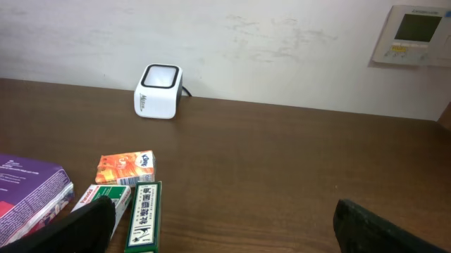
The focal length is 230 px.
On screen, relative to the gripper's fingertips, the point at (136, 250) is lower.
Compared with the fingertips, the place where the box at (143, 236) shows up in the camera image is lower.
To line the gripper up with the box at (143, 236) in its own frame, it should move 8.2 cm left and 12.7 cm down.
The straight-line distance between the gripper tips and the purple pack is 25.1 cm.
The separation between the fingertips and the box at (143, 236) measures 17.6 cm.
